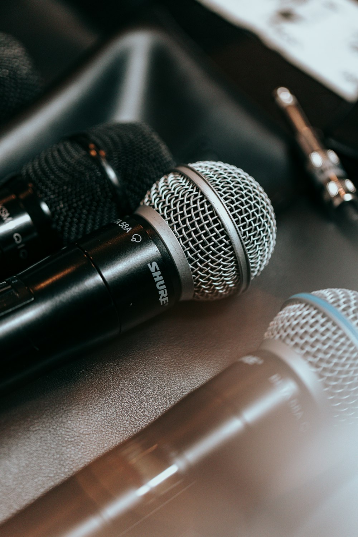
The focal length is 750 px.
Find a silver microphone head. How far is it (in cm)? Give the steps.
Location: (217, 224)
Edge pixels: (185, 166), (247, 284)
Size in the image = √((247 - 185)² + (284 - 166)²) = 133 px
Physical size ≈ 5.1 cm
Depth = focal length · physical size / size in the image = 750 · 5.1 / 133 = 28.8 cm
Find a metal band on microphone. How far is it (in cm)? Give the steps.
Location: (224, 221)
Edge pixels: (190, 166), (250, 281)
Size in the image = √((250 - 190)² + (281 - 166)²) = 130 px
Physical size ≈ 4.9 cm
Depth = focal length · physical size / size in the image = 750 · 4.9 / 130 = 28.3 cm
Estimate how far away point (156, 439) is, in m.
0.265
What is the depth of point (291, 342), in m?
0.269
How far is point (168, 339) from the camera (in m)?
0.310
